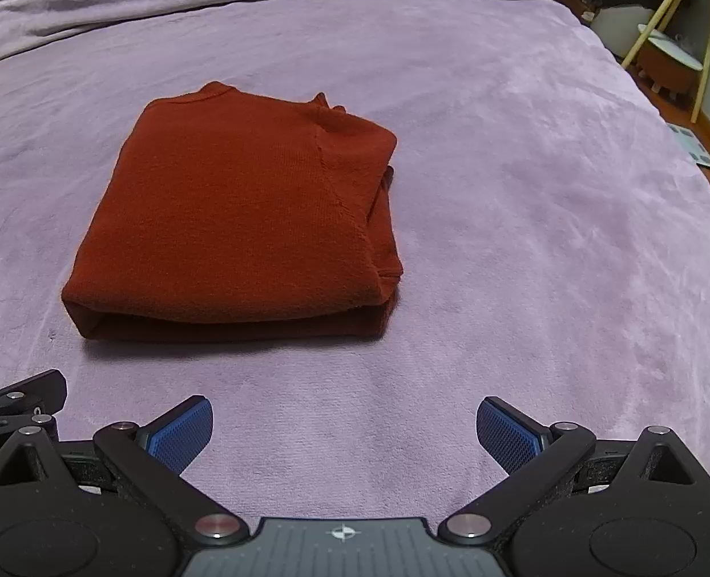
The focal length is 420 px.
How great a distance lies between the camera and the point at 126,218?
261 mm

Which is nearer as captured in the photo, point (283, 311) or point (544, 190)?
point (283, 311)

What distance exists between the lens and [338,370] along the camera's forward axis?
0.27 meters

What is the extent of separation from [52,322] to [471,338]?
320 millimetres

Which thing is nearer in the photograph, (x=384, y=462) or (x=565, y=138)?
(x=384, y=462)

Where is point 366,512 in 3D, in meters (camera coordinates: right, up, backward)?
(0.007, -0.127, -0.219)

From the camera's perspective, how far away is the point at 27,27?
58.3cm

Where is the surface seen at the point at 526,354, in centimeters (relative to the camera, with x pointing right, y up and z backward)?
(12.0, -4.5, -27.8)

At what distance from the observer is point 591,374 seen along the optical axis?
0.27 m

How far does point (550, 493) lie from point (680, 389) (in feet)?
0.96

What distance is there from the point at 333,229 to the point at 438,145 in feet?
0.65

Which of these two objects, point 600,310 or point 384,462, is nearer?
point 384,462

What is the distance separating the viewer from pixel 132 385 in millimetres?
253

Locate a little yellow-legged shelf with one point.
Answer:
(691,10)

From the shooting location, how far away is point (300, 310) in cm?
25.7

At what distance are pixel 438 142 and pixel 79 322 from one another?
1.174 feet

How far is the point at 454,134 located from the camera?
1.364 ft

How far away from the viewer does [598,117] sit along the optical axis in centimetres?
45.9
